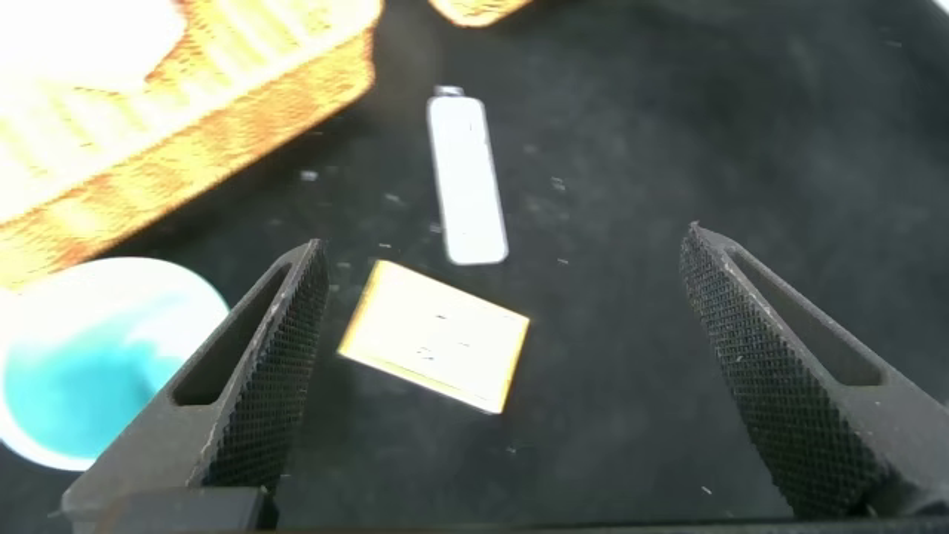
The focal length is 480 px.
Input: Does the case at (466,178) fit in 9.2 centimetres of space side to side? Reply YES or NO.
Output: YES
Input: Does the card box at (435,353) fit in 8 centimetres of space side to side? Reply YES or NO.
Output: YES
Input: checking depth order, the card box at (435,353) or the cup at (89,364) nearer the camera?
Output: The cup, it seems.
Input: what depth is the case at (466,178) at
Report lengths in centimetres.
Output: Estimated at 33.2 centimetres.
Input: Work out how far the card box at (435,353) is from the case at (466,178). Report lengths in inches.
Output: About 4.9 inches, straight-line.
